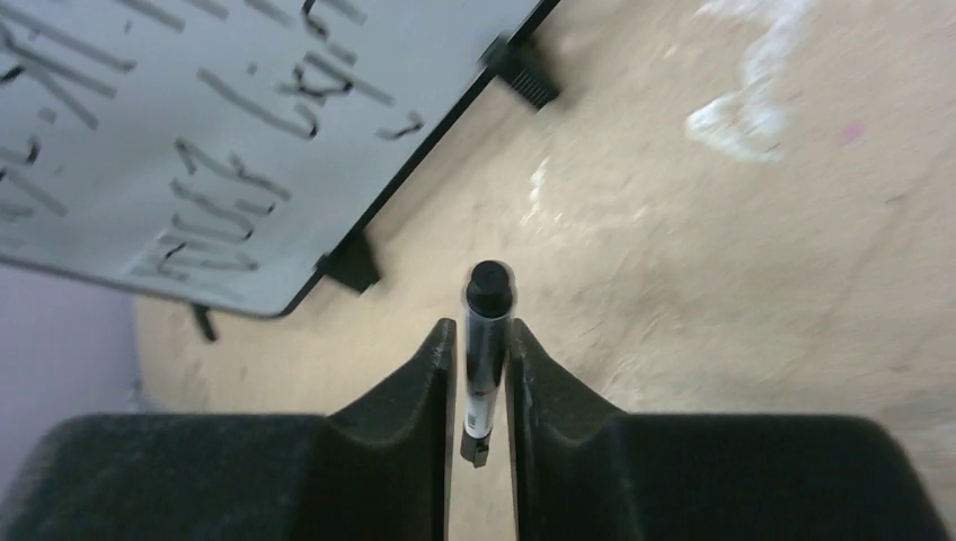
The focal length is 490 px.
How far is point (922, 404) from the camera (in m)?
0.135
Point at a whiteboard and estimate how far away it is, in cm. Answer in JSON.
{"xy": [217, 123], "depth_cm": 19.7}
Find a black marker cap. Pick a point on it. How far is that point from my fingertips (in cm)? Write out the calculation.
Where the fingertips would meet: at (481, 364), depth ~ 14.8 cm
Black marker cap: at (489, 295), depth ~ 10.1 cm
Ahead = object depth - fingertip depth = 10.1 - 14.8 = -4.7 cm
Right of the fingertips ~ 0.2 cm
Down from the fingertips ~ -2.2 cm
Distance = sqrt(ahead**2 + right**2 + down**2) = sqrt((-4.7)**2 + 0.2**2 + (-2.2)**2) = 5.2 cm
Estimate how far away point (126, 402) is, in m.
0.690
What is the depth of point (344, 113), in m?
0.202
